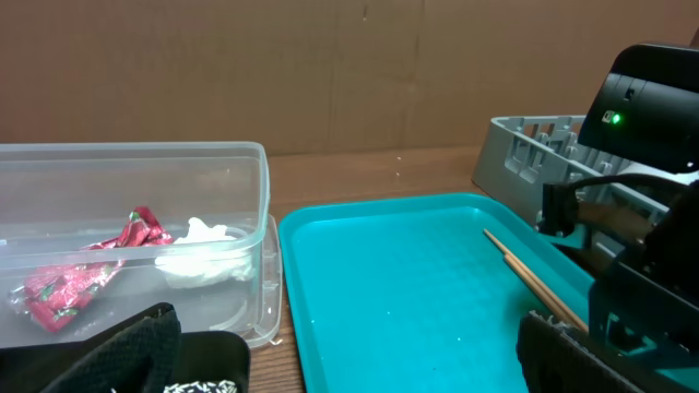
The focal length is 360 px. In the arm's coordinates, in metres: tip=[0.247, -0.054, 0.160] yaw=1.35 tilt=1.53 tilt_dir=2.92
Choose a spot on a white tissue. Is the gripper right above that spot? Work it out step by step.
White tissue: pixel (204, 269)
Spot straight below the gripper: below the picture
Error right in the picture: about -0.093 m
Error up in the picture: about 0.123 m
Picture right, in the arm's axes = (cos(yaw), sin(yaw)) = (cos(1.35), sin(1.35)) = (0.219, 0.976)
Picture up, in the arm's axes = (-sin(yaw), cos(yaw)) = (-0.976, 0.219)
Move = error right * picture right + error up * picture up = -0.093 * (0.219, 0.976) + 0.123 * (-0.976, 0.219) = (-0.140, -0.064) m
New position = tip + move = (0.247, -0.054) + (-0.140, -0.064) = (0.107, -0.118) m
Distance to move = sqrt((-0.140)^2 + (-0.064)^2) = 0.154 m
Lined up (within 0.02 m)? 0.154 >= 0.02, so no
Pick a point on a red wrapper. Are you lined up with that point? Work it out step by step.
Red wrapper: pixel (61, 287)
Spot straight below the gripper: below the picture
Error right in the picture: about -0.199 m
Error up in the picture: about 0.122 m
Picture right, in the arm's axes = (cos(yaw), sin(yaw)) = (cos(1.35), sin(1.35)) = (0.219, 0.976)
Picture up, in the arm's axes = (-sin(yaw), cos(yaw)) = (-0.976, 0.219)
Move = error right * picture right + error up * picture up = -0.199 * (0.219, 0.976) + 0.122 * (-0.976, 0.219) = (-0.163, -0.168) m
New position = tip + move = (0.247, -0.054) + (-0.163, -0.168) = (0.084, -0.222) m
Distance to move = sqrt((-0.163)^2 + (-0.168)^2) = 0.234 m
Lined up (within 0.02 m)? 0.234 >= 0.02, so no
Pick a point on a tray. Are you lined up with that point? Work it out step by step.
Tray: pixel (411, 300)
Spot straight below the gripper: below the picture
Error right in the picture: about 0.071 m
Error up in the picture: about 0.181 m
Picture right, in the arm's axes = (cos(yaw), sin(yaw)) = (cos(1.35), sin(1.35)) = (0.219, 0.976)
Picture up, in the arm's axes = (-sin(yaw), cos(yaw)) = (-0.976, 0.219)
Move = error right * picture right + error up * picture up = 0.071 * (0.219, 0.976) + 0.181 * (-0.976, 0.219) = (-0.161, 0.109) m
New position = tip + move = (0.247, -0.054) + (-0.161, 0.109) = (0.086, 0.055) m
Distance to move = sqrt((-0.161)^2 + 0.109^2) = 0.194 m
Lined up (within 0.02 m)? 0.194 >= 0.02, so no
